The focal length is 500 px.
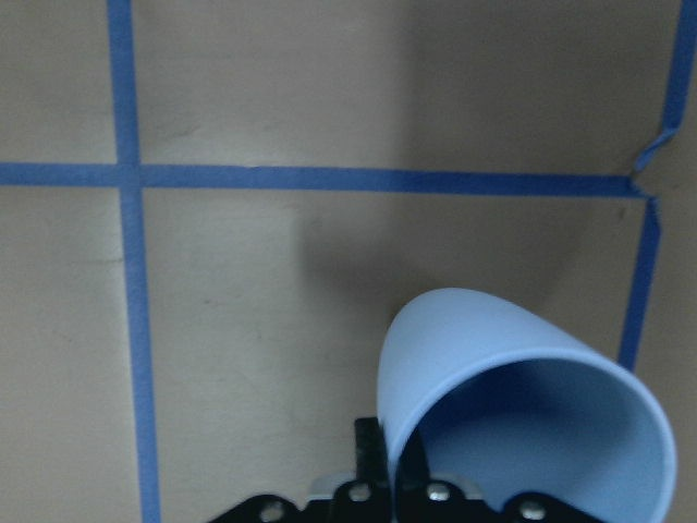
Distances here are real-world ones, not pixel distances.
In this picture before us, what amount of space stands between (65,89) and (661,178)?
26.2 centimetres

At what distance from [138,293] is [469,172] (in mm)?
160

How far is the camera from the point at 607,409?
0.159m

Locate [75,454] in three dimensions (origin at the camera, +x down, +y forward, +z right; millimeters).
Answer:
(97, 252, -139)

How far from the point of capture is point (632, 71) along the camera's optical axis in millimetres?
216

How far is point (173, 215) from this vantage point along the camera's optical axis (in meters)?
0.223

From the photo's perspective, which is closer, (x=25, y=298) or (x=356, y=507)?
(x=356, y=507)

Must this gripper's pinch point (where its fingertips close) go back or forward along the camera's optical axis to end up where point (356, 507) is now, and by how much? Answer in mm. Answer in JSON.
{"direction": "back", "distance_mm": 52}

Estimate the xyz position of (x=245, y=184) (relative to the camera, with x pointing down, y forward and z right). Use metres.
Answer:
(-0.033, 0.221, -0.047)

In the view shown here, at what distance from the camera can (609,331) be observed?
246 mm

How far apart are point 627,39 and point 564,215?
77 mm

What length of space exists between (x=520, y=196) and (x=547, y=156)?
0.068 ft

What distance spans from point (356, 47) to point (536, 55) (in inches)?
2.99

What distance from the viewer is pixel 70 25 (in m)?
0.202

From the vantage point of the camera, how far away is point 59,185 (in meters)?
0.218

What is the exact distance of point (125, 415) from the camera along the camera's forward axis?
9.73 inches

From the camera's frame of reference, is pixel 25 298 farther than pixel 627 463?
Yes

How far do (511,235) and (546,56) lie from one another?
7.8 cm

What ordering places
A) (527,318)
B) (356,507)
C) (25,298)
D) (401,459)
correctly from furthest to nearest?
1. (25,298)
2. (527,318)
3. (401,459)
4. (356,507)

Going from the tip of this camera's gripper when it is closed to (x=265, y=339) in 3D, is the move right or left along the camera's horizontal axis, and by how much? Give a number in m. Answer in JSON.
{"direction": "left", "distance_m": 0.054}

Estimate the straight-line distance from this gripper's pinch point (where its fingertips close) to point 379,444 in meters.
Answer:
0.023

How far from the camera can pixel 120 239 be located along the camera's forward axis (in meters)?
0.225

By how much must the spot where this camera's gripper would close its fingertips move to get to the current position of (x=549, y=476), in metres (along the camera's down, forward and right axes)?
(0.017, 0.014, 0.056)

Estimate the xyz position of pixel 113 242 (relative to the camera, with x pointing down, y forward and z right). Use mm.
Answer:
(-8, 226, -107)

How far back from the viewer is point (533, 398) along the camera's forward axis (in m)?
0.202

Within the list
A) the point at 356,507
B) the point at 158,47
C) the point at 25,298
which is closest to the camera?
the point at 356,507

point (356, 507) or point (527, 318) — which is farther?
point (527, 318)
